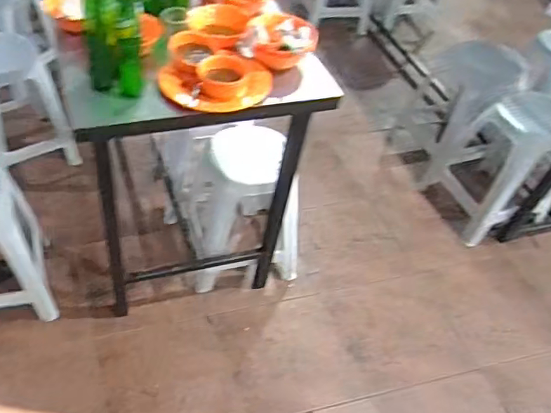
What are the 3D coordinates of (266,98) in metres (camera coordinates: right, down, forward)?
(-0.028, -0.237, 1.208)

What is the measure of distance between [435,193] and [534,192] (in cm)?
42.8

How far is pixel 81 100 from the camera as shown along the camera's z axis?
3.828 feet

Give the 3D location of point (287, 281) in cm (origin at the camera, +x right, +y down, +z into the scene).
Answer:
(3.6, 28.2, 185.3)

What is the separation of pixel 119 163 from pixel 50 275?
0.622m

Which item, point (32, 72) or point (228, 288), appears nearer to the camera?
point (228, 288)

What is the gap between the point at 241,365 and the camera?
154.7 centimetres

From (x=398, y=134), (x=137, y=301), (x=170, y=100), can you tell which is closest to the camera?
(x=170, y=100)

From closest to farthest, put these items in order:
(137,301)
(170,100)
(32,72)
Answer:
(170,100) → (137,301) → (32,72)

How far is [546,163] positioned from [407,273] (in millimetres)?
615

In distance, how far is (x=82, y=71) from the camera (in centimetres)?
114.8

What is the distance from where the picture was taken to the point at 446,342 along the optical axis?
5.755ft

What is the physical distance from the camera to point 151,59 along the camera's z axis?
3.905ft

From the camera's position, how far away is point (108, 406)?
1.391m

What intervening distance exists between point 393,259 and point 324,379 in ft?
2.269

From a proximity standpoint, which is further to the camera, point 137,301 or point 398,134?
point 398,134

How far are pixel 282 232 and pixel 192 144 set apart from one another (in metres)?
0.426

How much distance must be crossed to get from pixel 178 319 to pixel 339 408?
0.589m

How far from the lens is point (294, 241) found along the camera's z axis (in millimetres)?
1775

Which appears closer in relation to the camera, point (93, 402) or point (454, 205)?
point (93, 402)

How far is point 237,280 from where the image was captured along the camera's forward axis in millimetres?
1803

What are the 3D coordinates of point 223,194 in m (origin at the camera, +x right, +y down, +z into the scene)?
(-0.168, -0.032, 1.599)

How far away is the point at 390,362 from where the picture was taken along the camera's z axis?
1.644 meters
